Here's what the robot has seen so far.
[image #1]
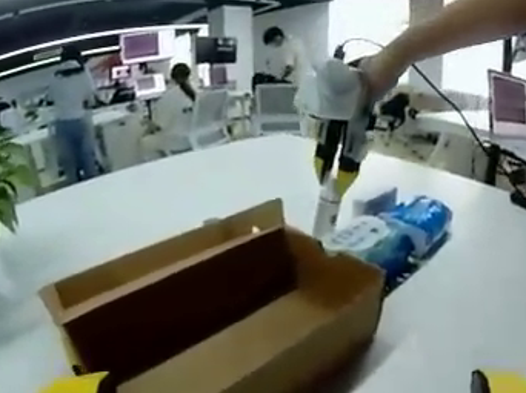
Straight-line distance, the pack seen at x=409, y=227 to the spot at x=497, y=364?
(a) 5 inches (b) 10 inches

b

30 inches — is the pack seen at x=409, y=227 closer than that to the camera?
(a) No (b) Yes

b

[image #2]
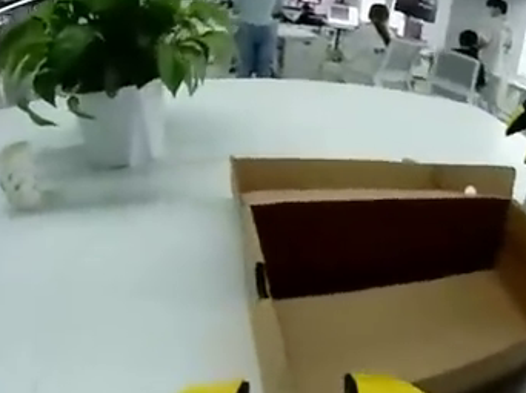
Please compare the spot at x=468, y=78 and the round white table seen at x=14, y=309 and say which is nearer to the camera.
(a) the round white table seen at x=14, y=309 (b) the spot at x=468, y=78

a

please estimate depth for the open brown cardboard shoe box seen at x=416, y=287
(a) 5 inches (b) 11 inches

b

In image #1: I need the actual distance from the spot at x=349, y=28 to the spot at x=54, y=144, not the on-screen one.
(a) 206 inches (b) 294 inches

a

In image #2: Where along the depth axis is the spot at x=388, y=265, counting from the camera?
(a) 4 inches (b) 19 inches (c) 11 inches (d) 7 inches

c

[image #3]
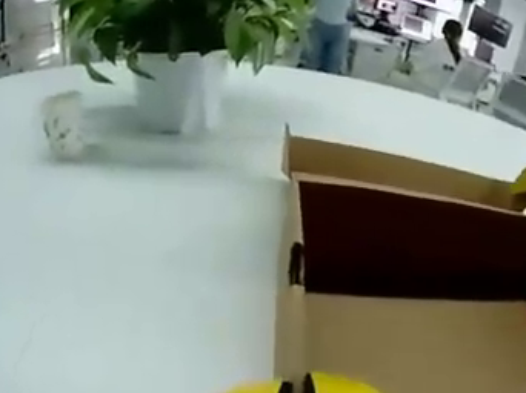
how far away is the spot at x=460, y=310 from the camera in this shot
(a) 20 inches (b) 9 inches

b

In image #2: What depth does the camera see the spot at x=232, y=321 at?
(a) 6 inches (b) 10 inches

b

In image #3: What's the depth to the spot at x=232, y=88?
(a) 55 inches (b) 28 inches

b

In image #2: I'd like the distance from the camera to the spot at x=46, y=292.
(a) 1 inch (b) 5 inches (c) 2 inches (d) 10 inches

d

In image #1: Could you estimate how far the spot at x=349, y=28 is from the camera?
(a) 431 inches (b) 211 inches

b

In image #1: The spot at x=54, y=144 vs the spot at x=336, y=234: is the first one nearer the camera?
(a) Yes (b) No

b

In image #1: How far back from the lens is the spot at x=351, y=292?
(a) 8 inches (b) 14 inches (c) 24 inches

b

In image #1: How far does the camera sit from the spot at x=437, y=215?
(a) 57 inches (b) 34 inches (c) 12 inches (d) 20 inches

d

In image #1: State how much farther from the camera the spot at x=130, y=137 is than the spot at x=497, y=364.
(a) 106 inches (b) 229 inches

a

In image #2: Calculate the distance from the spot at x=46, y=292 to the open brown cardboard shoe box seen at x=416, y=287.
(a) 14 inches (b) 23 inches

a

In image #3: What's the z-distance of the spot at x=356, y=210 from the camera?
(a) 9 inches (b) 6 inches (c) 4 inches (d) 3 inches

a

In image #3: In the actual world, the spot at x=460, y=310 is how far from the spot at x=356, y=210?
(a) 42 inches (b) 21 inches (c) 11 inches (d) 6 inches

d

